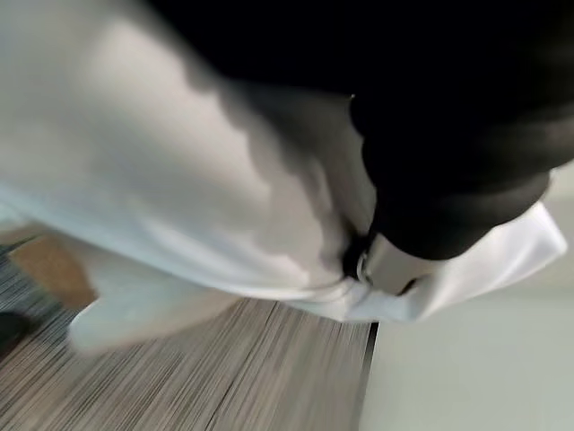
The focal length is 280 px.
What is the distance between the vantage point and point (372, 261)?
0.346 ft

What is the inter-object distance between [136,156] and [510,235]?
0.14 m

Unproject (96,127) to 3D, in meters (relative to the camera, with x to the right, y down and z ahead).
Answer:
(-0.051, -0.027, 0.073)

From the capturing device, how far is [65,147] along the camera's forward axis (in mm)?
76

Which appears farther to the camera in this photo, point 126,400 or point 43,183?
point 126,400

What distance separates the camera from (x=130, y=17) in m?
0.06

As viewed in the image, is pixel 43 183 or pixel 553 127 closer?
pixel 553 127

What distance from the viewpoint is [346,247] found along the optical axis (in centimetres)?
11.6

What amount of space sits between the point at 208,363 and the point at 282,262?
71.9 cm

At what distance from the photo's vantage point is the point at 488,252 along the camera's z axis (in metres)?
0.11

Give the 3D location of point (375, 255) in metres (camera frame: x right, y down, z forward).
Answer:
(0.030, 0.009, 0.102)

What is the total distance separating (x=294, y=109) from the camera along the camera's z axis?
90mm

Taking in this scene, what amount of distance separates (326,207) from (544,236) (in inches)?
3.62

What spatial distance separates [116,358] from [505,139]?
681mm

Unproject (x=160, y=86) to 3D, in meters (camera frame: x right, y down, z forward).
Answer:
(-0.031, -0.034, 0.065)

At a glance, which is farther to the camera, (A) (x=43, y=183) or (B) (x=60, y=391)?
(B) (x=60, y=391)

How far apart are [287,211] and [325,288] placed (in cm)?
4.1

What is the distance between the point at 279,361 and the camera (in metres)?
0.89

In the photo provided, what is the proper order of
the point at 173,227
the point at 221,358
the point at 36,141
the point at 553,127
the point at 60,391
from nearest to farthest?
the point at 553,127 < the point at 36,141 < the point at 173,227 < the point at 60,391 < the point at 221,358

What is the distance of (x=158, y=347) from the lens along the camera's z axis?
62.6 centimetres

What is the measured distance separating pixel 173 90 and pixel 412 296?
0.360 feet

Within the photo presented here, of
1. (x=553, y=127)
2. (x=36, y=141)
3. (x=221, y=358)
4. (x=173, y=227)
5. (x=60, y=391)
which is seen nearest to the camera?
(x=553, y=127)

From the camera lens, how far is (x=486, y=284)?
0.402 feet
